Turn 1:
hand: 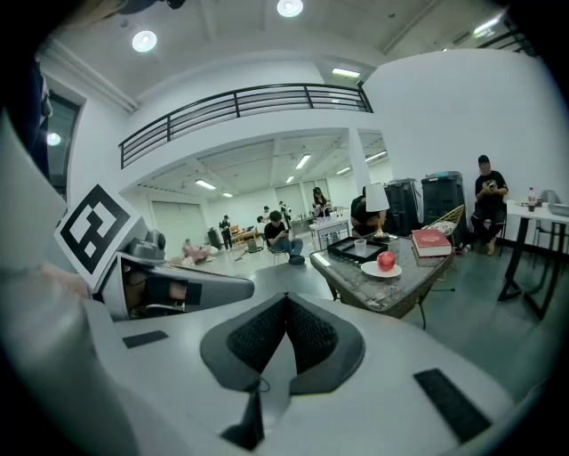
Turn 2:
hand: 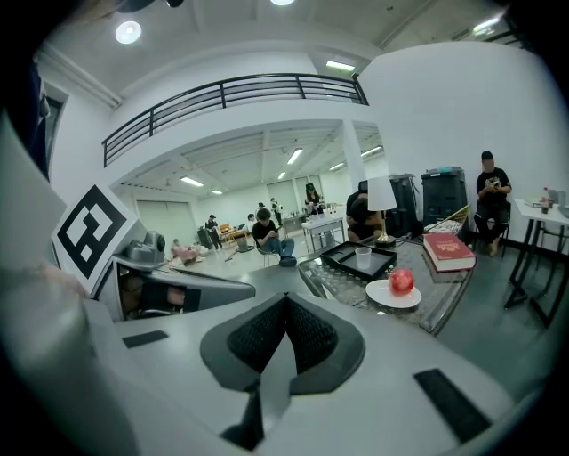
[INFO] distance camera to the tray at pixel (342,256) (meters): 0.64
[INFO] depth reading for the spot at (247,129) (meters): 1.97
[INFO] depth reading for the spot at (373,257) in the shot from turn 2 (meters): 0.57
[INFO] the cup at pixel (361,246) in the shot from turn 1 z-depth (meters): 0.66
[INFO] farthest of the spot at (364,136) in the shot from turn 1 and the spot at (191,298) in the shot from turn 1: spot at (364,136) in the shot from turn 1
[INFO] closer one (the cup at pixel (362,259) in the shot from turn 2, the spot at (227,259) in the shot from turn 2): cup at pixel (362,259) in the shot from turn 2
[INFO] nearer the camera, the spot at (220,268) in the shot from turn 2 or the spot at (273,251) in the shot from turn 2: spot at (273,251) in the shot from turn 2
